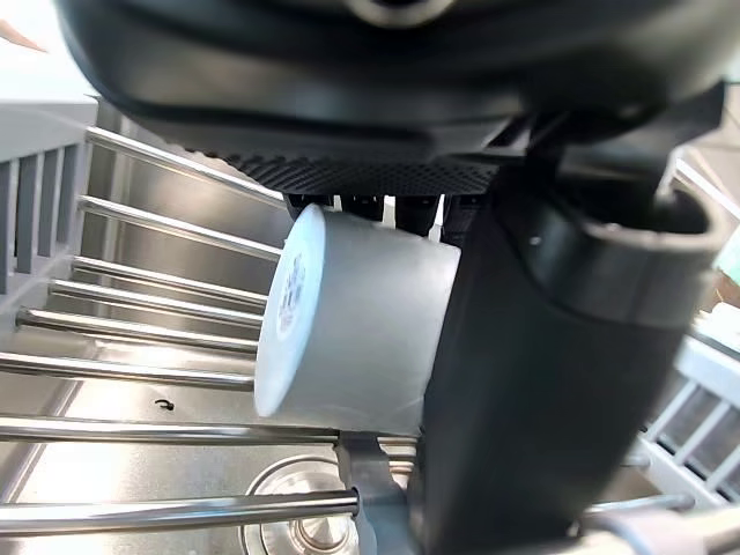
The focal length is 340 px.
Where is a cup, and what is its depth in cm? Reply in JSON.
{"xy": [347, 330], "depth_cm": 8.4}
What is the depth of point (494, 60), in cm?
3.8
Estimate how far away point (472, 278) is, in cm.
6.1
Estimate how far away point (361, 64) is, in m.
0.04
